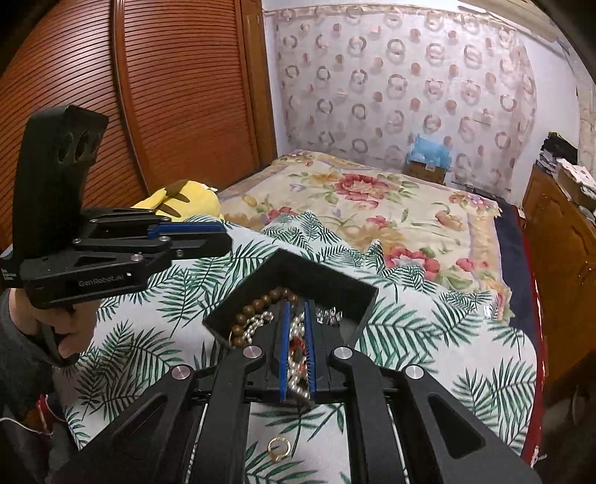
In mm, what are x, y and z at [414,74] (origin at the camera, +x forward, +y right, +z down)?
(1217, 915, -1383)

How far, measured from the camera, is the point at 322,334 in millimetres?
92

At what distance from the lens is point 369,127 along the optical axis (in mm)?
1712

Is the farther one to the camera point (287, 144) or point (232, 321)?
point (287, 144)

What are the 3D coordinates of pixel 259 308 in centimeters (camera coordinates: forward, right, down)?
(25.7, -4.3, 6.6)

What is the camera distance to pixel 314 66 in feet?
5.057

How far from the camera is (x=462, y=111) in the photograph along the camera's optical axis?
1185mm

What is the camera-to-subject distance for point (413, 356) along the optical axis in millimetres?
207

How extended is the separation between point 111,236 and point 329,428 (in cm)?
24.9

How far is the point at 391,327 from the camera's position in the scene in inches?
9.43

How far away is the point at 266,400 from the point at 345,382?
28mm

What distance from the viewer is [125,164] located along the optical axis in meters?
0.681

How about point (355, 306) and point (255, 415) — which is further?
point (355, 306)

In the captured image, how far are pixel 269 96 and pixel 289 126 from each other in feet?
1.268

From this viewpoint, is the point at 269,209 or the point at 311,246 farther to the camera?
the point at 269,209

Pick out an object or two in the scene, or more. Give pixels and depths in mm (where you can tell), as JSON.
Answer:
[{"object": "yellow plush toy", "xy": [186, 197], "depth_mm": 691}, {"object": "gold ring", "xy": [279, 445]}, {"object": "slatted wardrobe", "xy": [168, 93], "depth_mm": 680}, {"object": "white pearl strand", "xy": [294, 366]}, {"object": "brown wooden bead strand", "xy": [257, 303]}, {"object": "black open jewelry box", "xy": [298, 276], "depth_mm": 271}]

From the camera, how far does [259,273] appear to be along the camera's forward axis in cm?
25.6

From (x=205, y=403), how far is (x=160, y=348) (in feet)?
0.792
